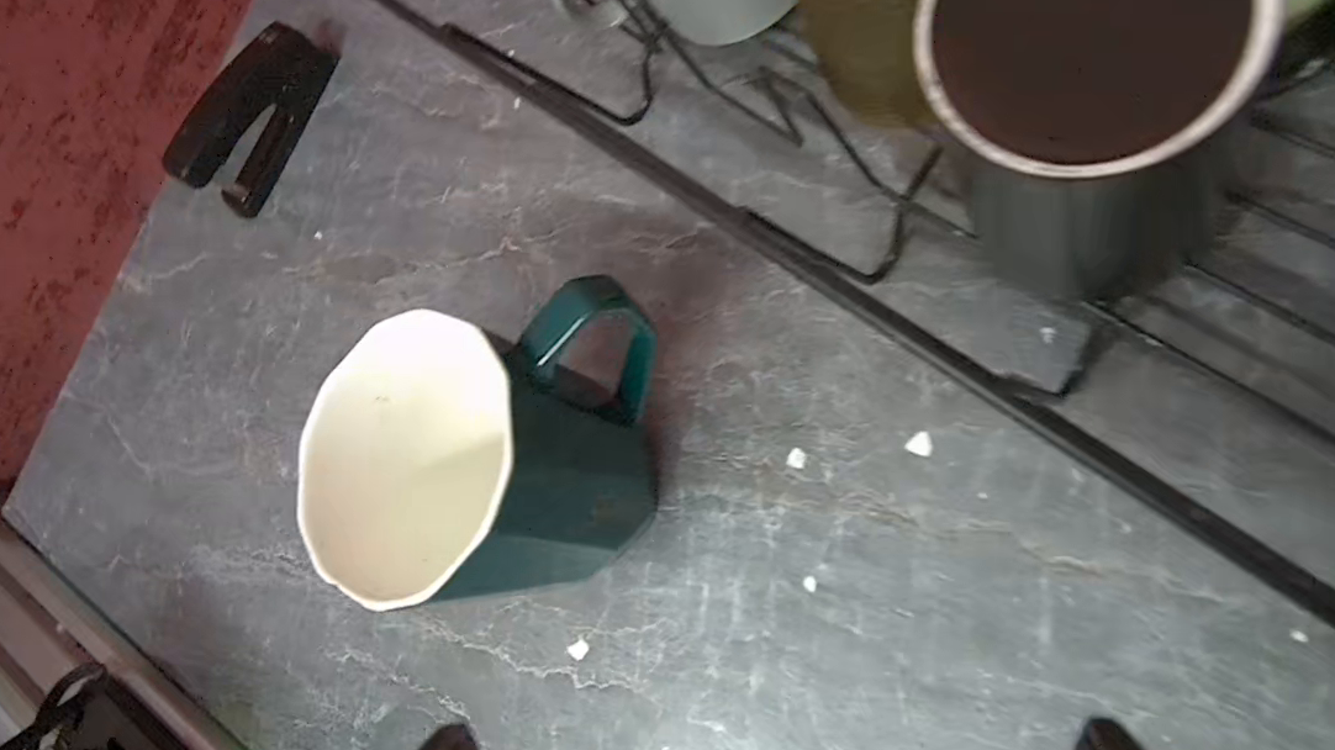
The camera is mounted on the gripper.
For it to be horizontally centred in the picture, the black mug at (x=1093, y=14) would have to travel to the left.
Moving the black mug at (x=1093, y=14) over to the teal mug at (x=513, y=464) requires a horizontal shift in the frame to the left.
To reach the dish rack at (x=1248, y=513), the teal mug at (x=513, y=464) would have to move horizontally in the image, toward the right.
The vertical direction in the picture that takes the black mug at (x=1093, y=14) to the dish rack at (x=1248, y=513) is down.
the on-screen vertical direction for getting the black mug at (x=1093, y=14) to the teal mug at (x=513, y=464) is down
